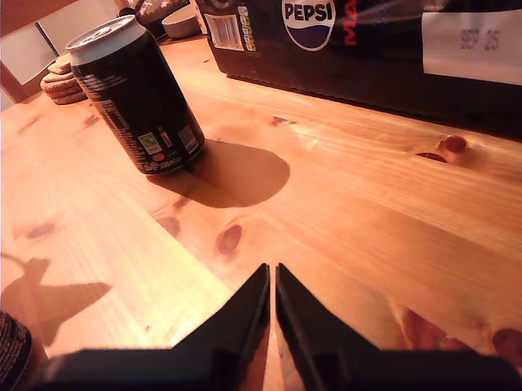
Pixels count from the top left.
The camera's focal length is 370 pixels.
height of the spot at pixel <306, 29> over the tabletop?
0.06 m.

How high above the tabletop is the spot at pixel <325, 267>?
0.00 m.

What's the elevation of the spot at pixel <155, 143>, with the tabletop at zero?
0.03 m.

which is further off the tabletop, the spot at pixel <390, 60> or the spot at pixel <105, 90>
The spot at pixel <105, 90>.

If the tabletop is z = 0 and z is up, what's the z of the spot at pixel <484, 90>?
0.03 m.

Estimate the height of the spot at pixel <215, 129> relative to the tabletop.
0.00 m.

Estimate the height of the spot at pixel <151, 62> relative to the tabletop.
0.09 m.

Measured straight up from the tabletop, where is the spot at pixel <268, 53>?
0.04 m.

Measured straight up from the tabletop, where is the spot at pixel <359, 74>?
0.03 m.

